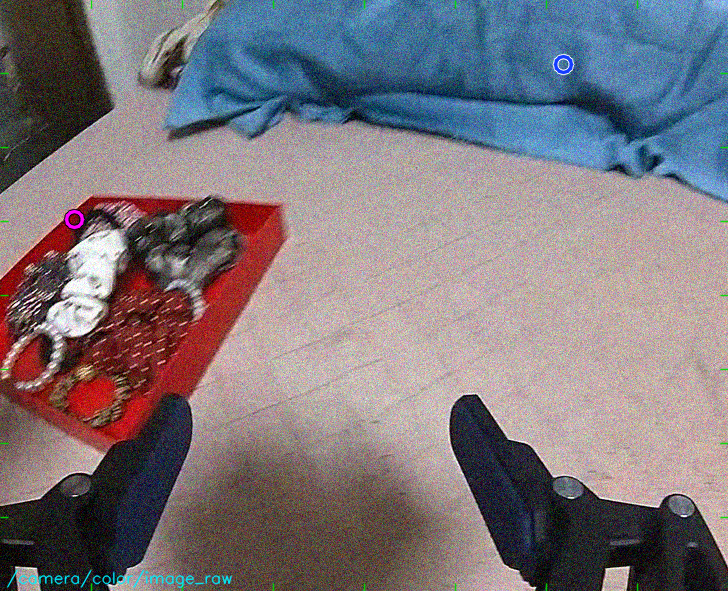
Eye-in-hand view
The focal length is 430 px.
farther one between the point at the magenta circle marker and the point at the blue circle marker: The point at the blue circle marker
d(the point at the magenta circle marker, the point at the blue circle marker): 60.7 cm
